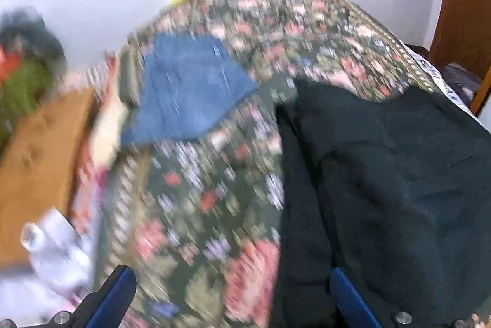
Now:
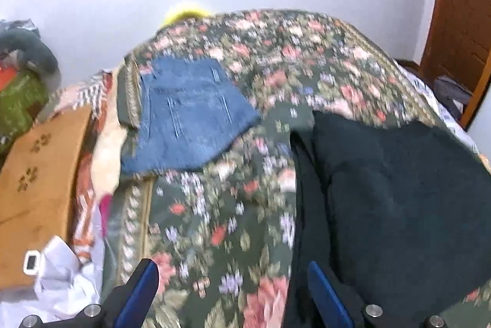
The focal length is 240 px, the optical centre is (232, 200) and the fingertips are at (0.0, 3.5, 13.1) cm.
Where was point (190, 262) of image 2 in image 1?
[179, 229]
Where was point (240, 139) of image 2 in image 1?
[236, 108]
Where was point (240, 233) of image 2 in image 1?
[228, 198]
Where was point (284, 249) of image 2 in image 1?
[270, 211]
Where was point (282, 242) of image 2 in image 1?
[268, 204]
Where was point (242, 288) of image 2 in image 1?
[227, 253]
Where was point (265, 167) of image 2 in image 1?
[257, 133]
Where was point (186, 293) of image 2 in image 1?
[173, 260]
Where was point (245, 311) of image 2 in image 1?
[227, 276]
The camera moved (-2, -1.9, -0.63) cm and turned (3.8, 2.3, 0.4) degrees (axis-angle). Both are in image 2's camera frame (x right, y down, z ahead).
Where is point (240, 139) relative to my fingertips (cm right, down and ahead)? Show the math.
Same point in image 1: (236, 108)
Lens distortion: small
Corrected for the turn = (236, 108) rotated by (-3.8, -2.3, -0.4) degrees = (226, 126)
Shift in x = 226 − 240 = -14 px
Pixels from centre = 226 − 232 = -6 px
Depth = (focal length × move right − pixels from centre × move ahead) / shift = (240 × (-2) − (-6) × (-0.63)) / (-14) = (-480 − 3.78) / (-14) = -483.78 / (-14) = 34.6 cm
Right of the camera ≈ 1.2 cm
Down from the camera ≈ -9.1 cm
Offset = (right, down, depth) − fingertips = (1.2, -9.1, 34.6) − (0.0, 3.5, 13.1) = (1.2, -12.6, 21.5) cm
Would closing now pinch that exact spot? no
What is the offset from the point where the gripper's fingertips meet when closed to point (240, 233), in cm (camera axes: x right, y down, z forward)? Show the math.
Same point in image 1: (228, 198)
Lens distortion: small
Corrected for the turn = (228, 198) rotated by (-3.8, -2.3, -0.4) degrees = (218, 214)
Shift in x = 218 − 240 = -22 px
Pixels from centre = 218 − 232 = -14 px
Depth = (focal length × move right − pixels from centre × move ahead) / shift = (240 × (-2) − (-14) × (-0.63)) / (-22) = (-480 − 8.82) / (-22) = -488.82 / (-22) = 22.2 cm
Right of the camera = (x − centre x) × depth / focal length = (240 − 232) × 22.2 / 240 = 0.7 cm
Down from the camera = (y − centre y) × depth / focal length = (233 − 200) × 22.2 / 240 = 3.1 cm
Offset = (right, down, depth) − fingertips = (0.7, 3.1, 22.2) − (0.0, 3.5, 13.1) = (0.7, -0.4, 9.1) cm
Would closing now pinch that exact spot? no
